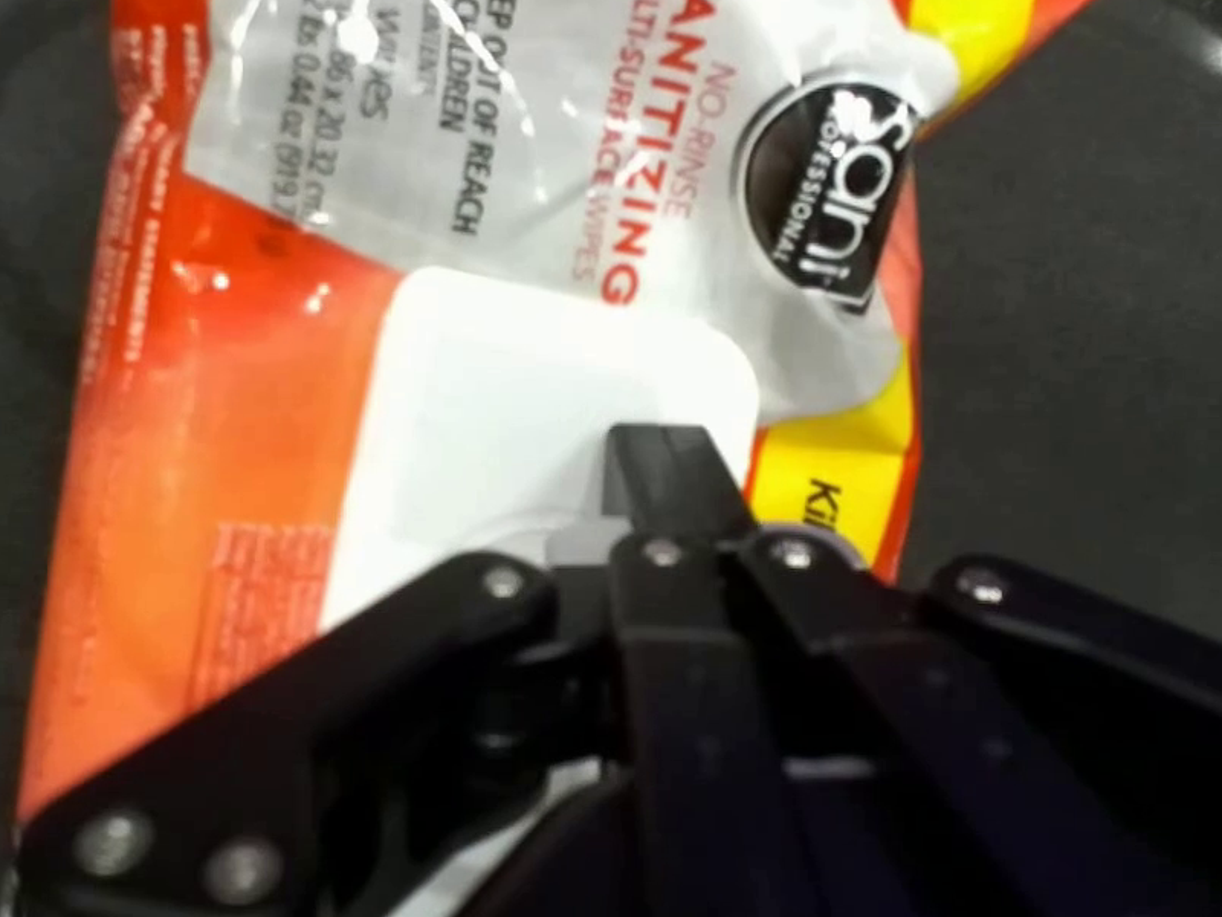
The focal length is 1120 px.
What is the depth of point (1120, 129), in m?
0.23
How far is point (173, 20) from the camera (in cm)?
15.6
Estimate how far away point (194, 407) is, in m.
0.16
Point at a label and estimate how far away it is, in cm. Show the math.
Location: (520, 100)
Endpoints: (213, 49), (894, 196)
Size in the image = √((894 − 213)² + (196 − 49)²) = 697 px
Real size ≈ 9.6 cm
Distance from the camera = focal length × real size ÷ size in the image = 1120 × 9.6 ÷ 697 = 15.4 cm
